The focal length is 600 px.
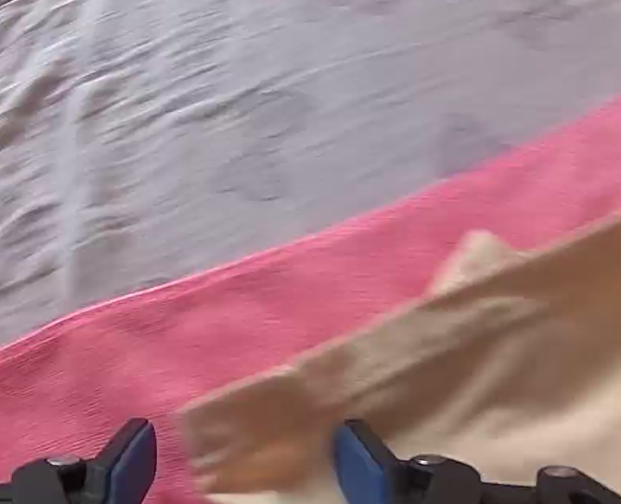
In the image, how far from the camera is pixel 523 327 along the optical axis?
175 millimetres

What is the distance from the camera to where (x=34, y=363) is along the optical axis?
191 millimetres

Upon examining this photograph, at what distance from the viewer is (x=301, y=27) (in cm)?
29.5

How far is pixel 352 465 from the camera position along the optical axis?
12.6cm

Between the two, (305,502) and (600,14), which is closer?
(305,502)

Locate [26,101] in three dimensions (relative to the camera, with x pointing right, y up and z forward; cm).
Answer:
(-14.4, 8.0, 27.6)

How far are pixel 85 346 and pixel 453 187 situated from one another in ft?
0.50

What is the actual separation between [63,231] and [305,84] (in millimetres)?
127

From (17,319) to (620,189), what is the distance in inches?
9.80

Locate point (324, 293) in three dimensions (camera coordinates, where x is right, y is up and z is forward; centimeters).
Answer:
(0.5, -1.4, 20.5)

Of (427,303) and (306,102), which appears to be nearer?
(427,303)

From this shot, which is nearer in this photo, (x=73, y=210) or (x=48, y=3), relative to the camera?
(x=73, y=210)

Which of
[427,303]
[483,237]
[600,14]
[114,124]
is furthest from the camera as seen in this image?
[600,14]

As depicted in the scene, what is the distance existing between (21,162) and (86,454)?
0.484 ft

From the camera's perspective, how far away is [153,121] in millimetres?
261

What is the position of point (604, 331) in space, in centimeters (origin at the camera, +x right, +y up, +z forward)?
(9.7, -2.4, 17.7)

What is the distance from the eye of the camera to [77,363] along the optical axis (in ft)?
0.63

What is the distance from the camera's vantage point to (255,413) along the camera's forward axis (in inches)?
6.20

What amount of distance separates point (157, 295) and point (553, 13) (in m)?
0.26

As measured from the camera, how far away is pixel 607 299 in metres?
0.18

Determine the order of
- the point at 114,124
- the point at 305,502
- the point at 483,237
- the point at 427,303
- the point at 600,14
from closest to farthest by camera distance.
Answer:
the point at 305,502 → the point at 427,303 → the point at 483,237 → the point at 114,124 → the point at 600,14

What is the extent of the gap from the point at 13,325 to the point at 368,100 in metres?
0.18

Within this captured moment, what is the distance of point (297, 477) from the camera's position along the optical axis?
0.15 meters
